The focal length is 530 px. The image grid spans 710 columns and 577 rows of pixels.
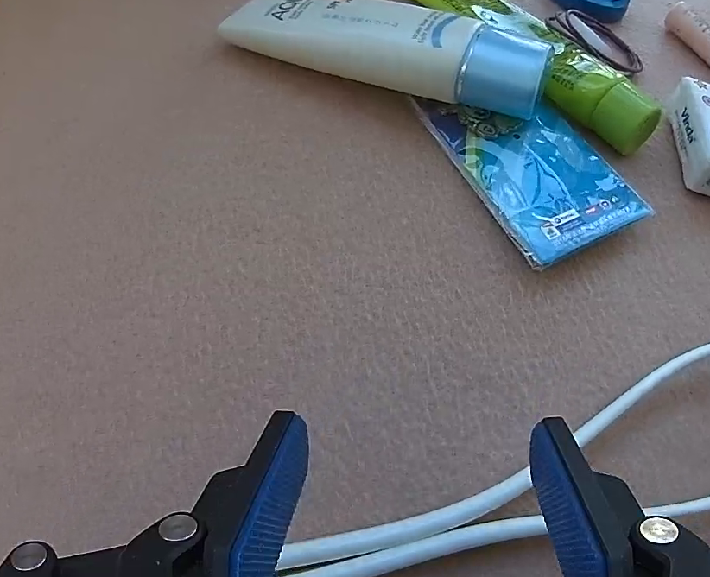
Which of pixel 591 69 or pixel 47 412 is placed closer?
pixel 47 412

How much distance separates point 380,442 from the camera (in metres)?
0.15

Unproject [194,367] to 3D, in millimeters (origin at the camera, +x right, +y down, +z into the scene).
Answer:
(-50, 24, 160)

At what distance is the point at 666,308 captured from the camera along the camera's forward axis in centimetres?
17.0

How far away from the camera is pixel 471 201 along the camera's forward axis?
0.619 ft

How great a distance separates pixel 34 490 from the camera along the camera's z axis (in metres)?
0.14

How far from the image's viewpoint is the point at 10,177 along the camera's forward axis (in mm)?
193

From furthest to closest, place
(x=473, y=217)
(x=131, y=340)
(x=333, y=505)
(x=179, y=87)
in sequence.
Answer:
(x=179, y=87) > (x=473, y=217) > (x=131, y=340) > (x=333, y=505)

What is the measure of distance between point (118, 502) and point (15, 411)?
0.05m

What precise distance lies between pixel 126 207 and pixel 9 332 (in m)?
0.06

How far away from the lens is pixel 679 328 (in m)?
0.17

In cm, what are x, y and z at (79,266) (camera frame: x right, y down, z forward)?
(-10.0, -0.8, 17.5)

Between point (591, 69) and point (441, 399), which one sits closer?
point (441, 399)

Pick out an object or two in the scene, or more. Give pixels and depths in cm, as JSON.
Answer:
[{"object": "white massager", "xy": [654, 381], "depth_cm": 15.3}, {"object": "table", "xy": [72, 213], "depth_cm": 18.5}]

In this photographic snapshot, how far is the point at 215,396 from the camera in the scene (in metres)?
0.16

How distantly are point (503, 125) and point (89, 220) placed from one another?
0.16 meters

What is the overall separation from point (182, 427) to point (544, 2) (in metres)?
0.27

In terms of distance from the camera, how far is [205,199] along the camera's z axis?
0.19m
